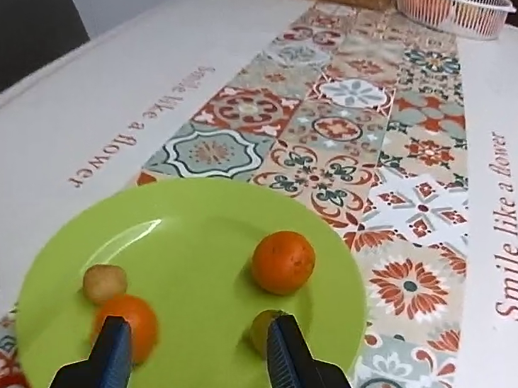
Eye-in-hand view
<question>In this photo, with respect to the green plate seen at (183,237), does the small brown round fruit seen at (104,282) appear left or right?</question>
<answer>left</answer>
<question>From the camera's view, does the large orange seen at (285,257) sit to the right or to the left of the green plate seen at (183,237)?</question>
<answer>right</answer>
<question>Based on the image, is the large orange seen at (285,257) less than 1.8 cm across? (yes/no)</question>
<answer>no</answer>
